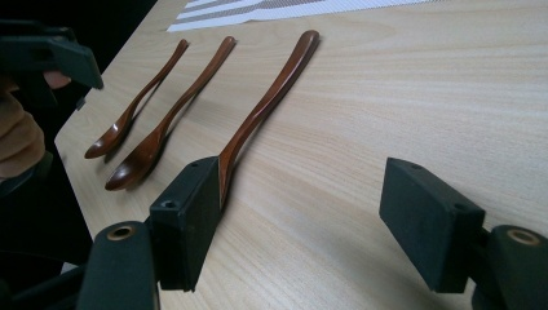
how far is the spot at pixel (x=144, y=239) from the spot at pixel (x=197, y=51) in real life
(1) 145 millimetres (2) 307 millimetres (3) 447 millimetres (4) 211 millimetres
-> 2
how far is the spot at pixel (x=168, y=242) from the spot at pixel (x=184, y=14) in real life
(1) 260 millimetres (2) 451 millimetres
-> 2
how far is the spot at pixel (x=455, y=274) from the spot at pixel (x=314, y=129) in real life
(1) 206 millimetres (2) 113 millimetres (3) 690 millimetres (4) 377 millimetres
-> 2
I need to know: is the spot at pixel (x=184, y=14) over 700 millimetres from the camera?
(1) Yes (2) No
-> 2
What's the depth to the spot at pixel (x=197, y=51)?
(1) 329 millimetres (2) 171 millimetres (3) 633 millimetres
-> 1
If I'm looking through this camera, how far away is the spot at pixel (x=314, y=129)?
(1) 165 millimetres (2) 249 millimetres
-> 1
